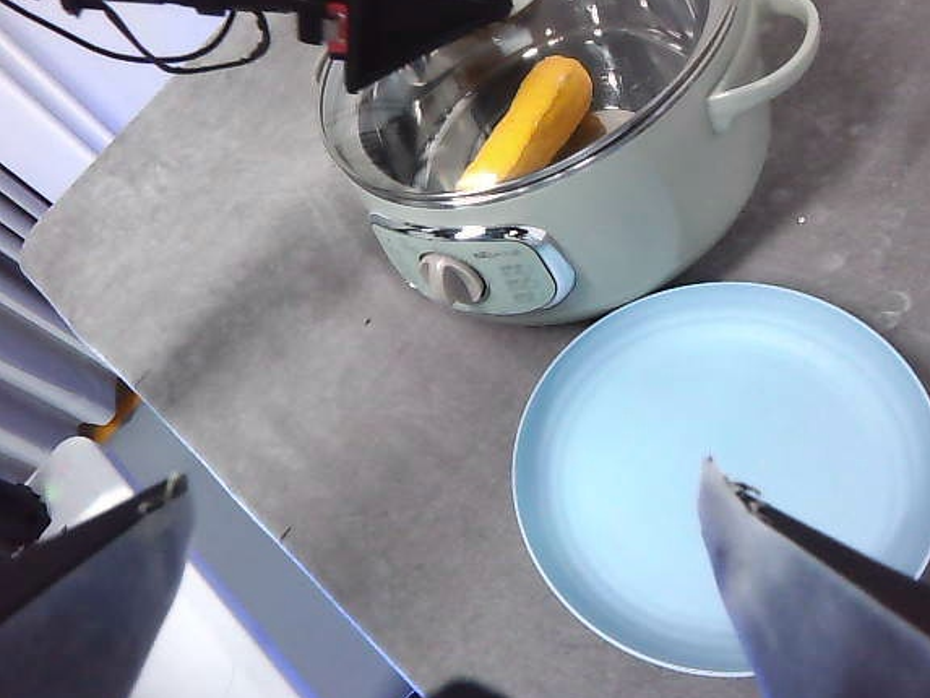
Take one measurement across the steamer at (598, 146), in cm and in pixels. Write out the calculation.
True span ≈ 24.8 cm
Endpoints: (325, 146), (768, 146)
Apparent span = 768 − 325 = 443 px
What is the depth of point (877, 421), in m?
0.353
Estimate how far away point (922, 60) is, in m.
0.447
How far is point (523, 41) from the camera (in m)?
0.492
